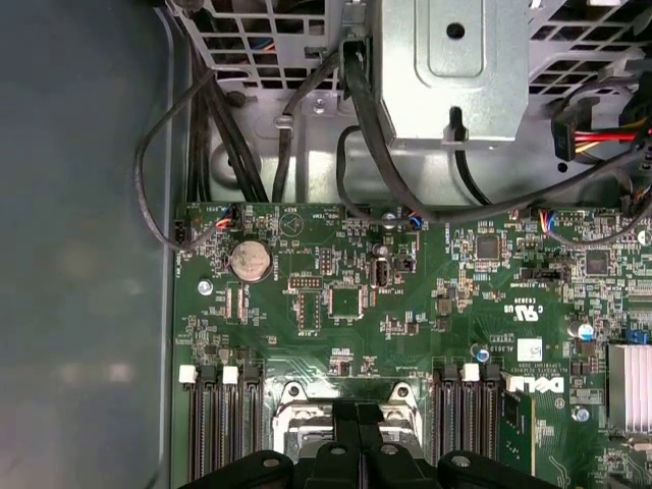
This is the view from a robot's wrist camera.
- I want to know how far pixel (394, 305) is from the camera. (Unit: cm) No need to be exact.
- 21 cm
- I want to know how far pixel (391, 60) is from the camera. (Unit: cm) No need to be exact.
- 13 cm
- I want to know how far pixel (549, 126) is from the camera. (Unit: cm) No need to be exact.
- 23 cm
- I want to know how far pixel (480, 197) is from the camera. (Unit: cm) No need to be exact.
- 21 cm
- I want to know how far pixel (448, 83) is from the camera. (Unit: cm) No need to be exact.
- 13 cm
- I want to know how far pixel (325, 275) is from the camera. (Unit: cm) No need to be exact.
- 21 cm
